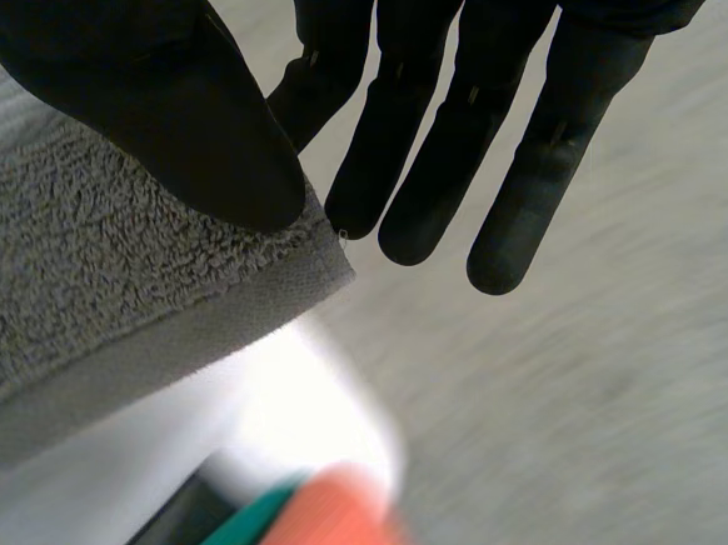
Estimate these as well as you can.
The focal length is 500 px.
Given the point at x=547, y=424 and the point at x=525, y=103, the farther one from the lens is the point at x=547, y=424.
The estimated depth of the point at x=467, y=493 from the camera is 67cm.
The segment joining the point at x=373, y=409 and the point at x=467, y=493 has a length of 19cm.
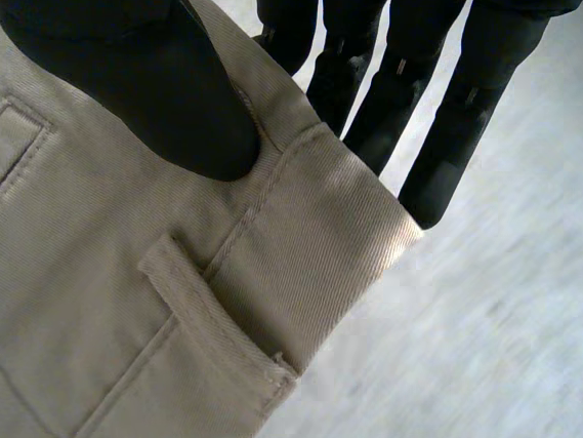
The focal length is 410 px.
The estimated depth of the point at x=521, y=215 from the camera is 64cm.
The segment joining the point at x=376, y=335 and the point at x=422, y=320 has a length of 7cm.
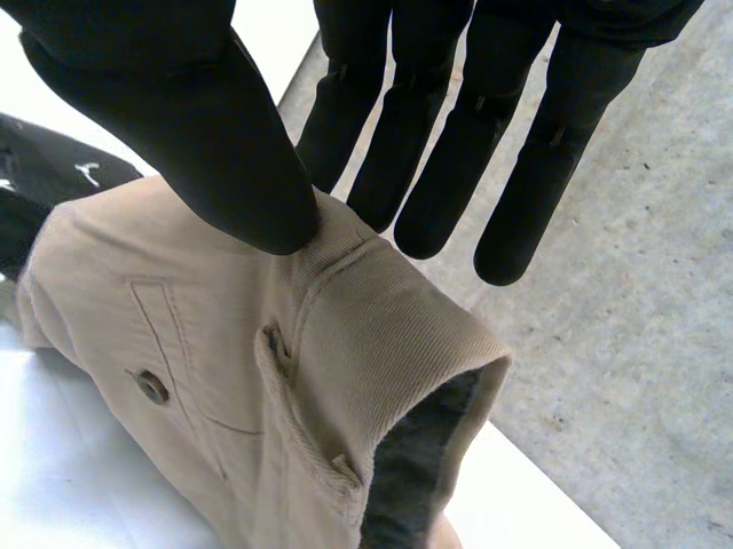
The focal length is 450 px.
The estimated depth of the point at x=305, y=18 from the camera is 90cm.
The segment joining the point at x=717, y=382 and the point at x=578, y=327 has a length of 17cm.
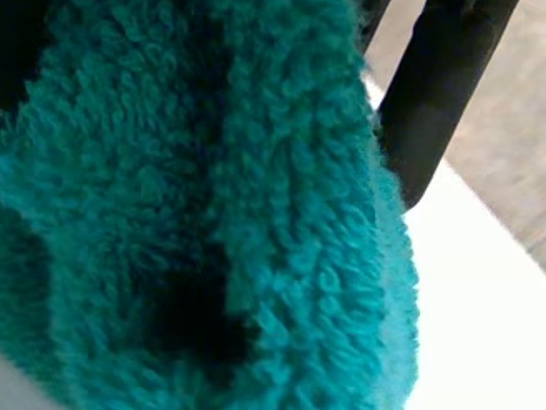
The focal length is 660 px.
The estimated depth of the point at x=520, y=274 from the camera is 50cm.
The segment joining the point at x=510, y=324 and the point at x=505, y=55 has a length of 32cm.
